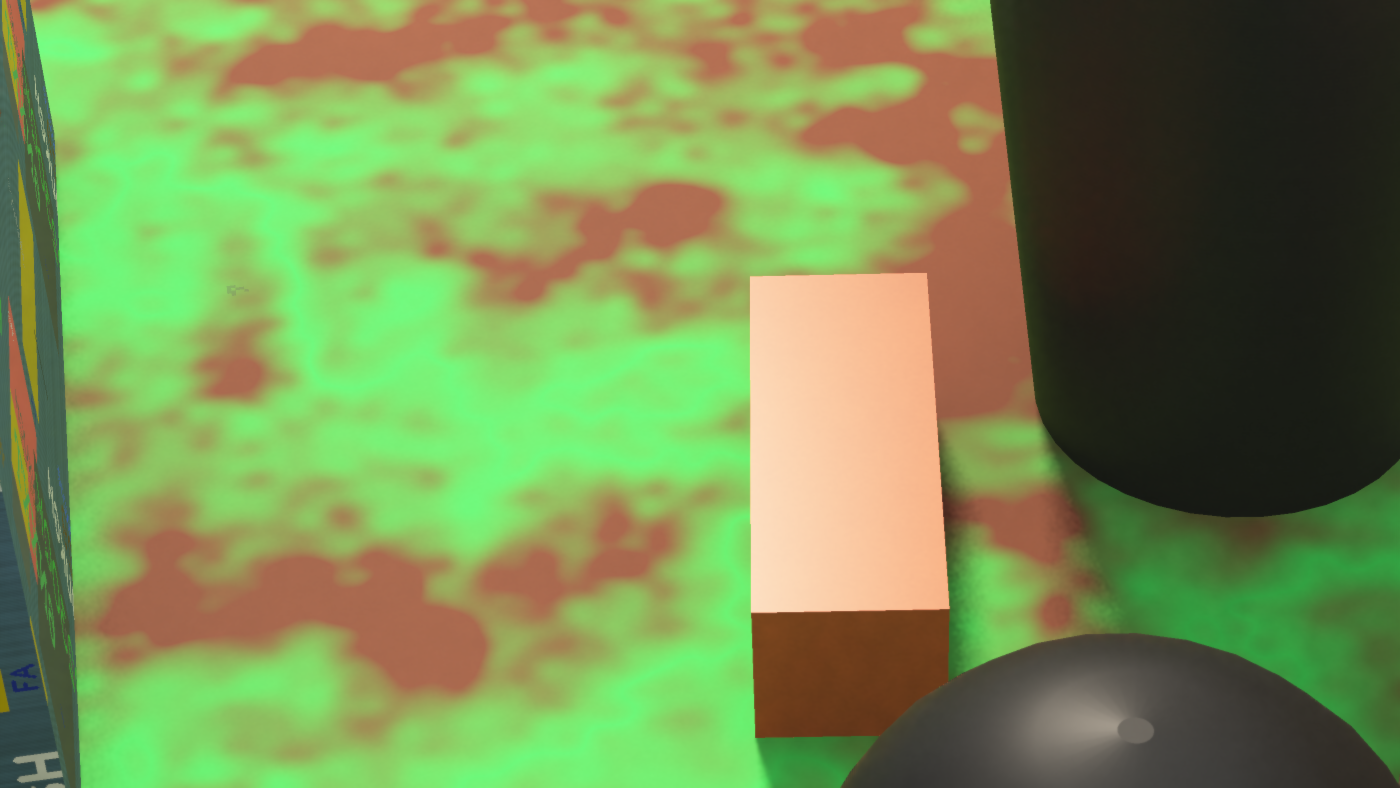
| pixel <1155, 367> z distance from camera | 438 millimeters |
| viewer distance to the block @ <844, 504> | 427 millimeters |
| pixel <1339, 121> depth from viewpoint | 405 millimeters |
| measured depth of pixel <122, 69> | 542 millimeters |
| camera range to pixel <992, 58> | 537 millimeters |
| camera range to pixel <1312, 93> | 401 millimeters |
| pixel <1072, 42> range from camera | 410 millimeters |
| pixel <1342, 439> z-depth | 446 millimeters |
